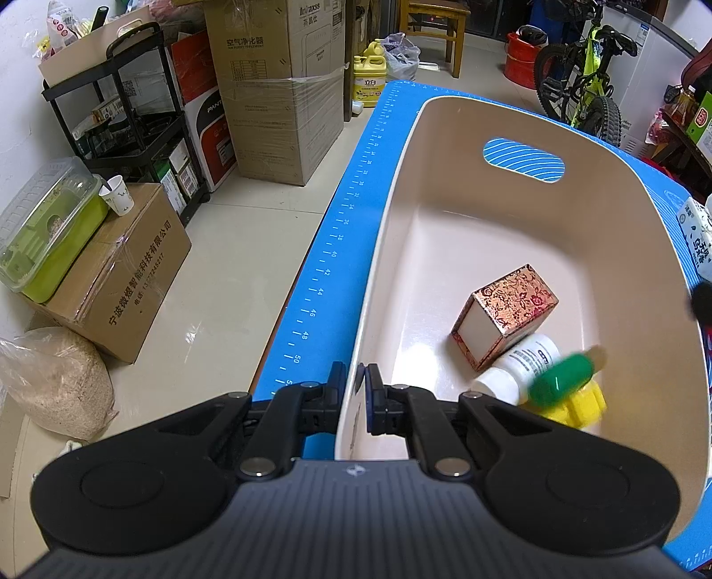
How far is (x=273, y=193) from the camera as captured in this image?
100.5 cm

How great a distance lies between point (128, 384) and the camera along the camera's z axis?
64.7cm

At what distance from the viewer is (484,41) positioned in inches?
85.20

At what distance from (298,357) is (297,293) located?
0.176ft

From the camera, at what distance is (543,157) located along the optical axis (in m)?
0.41

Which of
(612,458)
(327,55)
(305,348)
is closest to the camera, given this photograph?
(612,458)

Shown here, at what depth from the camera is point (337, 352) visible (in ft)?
0.77

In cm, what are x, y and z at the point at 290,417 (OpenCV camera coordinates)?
(-1.8, 3.2, 7.8)

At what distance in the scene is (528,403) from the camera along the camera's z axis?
0.19m

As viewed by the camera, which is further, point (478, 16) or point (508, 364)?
point (478, 16)

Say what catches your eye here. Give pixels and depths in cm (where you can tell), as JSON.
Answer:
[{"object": "beige bin", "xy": [401, 187]}, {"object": "black rack", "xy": [129, 116], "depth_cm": 54.2}, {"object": "white carton", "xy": [699, 236]}, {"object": "bicycle", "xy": [588, 76]}, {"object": "blue mat", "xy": [338, 209], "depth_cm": 31.1}, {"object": "blurred green cylinder", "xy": [563, 379], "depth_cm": 17.1}]

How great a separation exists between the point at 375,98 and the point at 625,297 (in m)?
1.36

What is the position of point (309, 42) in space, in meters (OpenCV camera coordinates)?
(-0.139, -0.654, 0.684)

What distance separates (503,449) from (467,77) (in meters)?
2.13

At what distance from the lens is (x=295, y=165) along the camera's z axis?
0.96m

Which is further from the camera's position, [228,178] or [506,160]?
[228,178]

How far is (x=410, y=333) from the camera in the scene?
246 mm

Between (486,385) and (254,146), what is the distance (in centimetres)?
97.7
